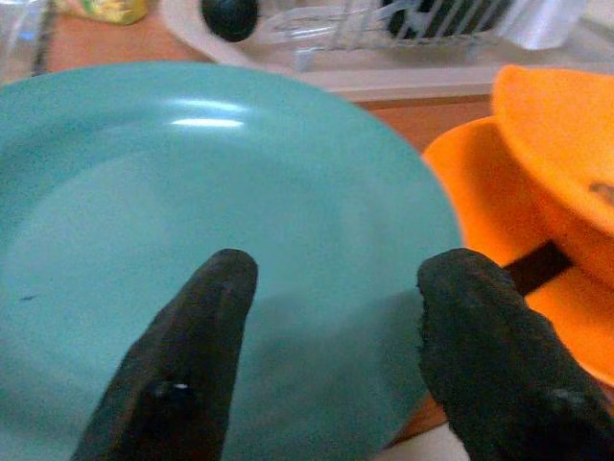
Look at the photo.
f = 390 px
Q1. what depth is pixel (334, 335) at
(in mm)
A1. 133

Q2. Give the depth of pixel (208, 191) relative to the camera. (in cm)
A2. 18.7

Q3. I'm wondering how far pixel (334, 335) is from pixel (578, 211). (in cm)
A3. 9.9

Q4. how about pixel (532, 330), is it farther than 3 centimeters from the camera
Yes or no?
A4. yes

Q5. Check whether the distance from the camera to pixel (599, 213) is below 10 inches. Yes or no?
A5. yes

